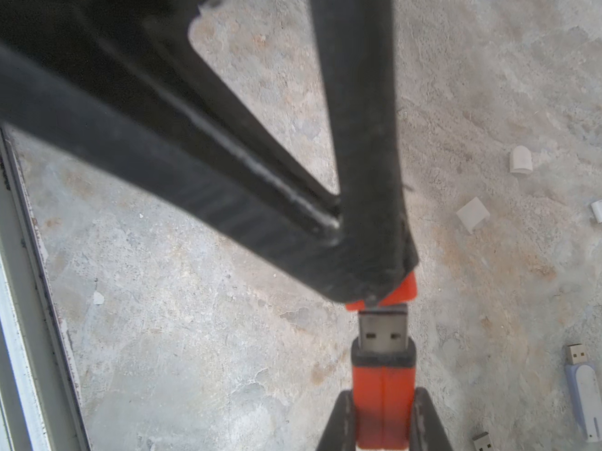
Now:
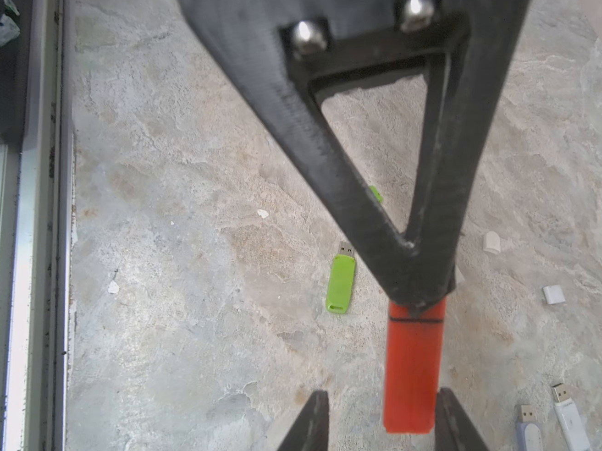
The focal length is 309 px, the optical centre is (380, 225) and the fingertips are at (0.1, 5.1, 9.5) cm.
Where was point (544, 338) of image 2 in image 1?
[596, 263]
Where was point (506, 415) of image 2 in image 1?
[553, 359]
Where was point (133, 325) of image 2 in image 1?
[127, 333]
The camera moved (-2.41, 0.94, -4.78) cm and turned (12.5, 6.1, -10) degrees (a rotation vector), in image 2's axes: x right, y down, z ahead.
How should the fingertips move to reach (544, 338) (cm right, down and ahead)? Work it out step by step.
In image 1: (596, 263)
Lens distortion: small, but non-square pixels can throw off triangulation
Depth by eye ≈ 29.5 cm
Right of the camera ≈ 15.7 cm
Down from the camera ≈ 10.0 cm
From the fingertips = (right, down, depth) - fingertips = (15.7, 10.0, 29.5) - (0.1, 5.1, 9.5) = (15.6, 4.9, 20.0) cm
Would closing now pinch that exact spot? no
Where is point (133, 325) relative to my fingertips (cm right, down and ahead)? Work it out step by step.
In image 1: (127, 333)
Lens distortion: small
Without the rotation = (127, 333) rotated by (-12.5, -6.1, 10) degrees = (11, 372)
Parallax in x = 11 - 133 = -122 px
Pixels from centre = 11 - 380 = -369 px
Depth = (focal length * move right - pixels from centre * move ahead) / parallax = (309 * (-2.41) - (-369) * (-4.78)) / (-122) = (-744.69 - 1763.82) / (-122) = -2508.51 / (-122) = 20.6 cm
Right of the camera ≈ -16.5 cm
Down from the camera ≈ 6.1 cm
From the fingertips = (right, down, depth) - fingertips = (-16.5, 6.1, 20.6) - (0.1, 5.1, 9.5) = (-16.6, 1.0, 11.1) cm
Would closing now pinch that exact spot? no
